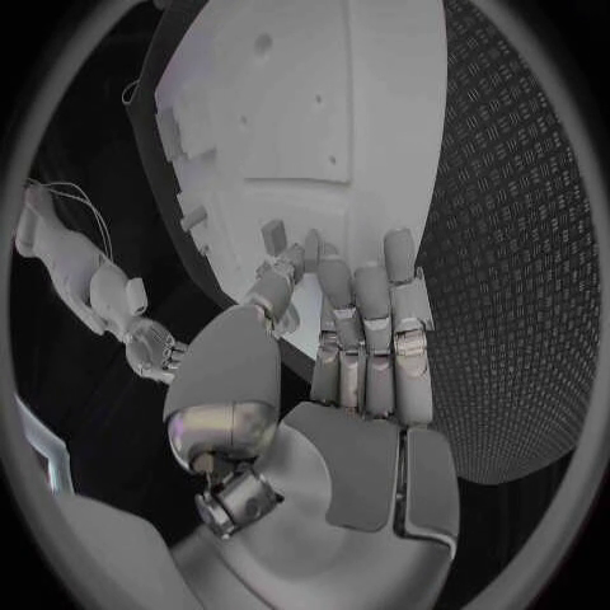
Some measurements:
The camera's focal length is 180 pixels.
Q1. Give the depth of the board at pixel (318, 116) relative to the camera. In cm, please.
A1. 7.9 cm

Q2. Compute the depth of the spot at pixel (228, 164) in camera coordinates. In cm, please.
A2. 14.6 cm

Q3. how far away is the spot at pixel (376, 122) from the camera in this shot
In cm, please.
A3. 7.2 cm

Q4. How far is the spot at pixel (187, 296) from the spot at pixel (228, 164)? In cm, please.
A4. 141.8 cm

